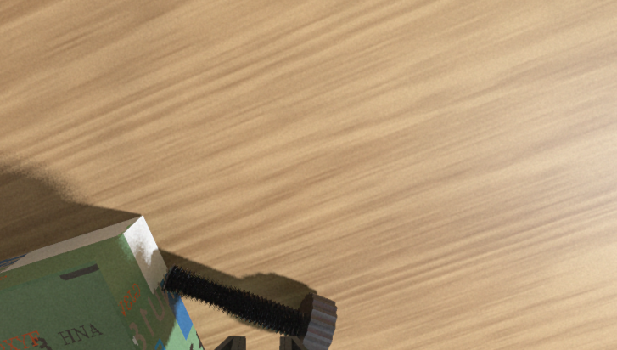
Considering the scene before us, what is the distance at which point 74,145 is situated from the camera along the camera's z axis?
0.422 ft

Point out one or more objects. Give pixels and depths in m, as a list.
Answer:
- bolt (261, 311): 0.130 m

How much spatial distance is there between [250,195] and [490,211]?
0.272ft

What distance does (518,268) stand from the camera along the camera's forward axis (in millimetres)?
145

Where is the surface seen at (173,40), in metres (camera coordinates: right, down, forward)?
(-0.042, -0.041, 0.122)

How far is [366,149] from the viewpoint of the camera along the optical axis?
0.13 m

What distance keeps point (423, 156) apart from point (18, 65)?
133 mm

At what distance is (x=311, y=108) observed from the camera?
0.13 meters

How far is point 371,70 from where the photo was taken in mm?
126

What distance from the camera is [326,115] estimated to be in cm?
12.9

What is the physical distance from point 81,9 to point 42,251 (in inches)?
3.14

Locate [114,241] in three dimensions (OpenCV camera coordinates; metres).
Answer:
(-0.057, 0.020, 0.114)

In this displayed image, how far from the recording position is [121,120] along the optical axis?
0.13 meters

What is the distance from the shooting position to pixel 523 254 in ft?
0.47

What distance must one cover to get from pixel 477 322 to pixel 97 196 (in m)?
0.14
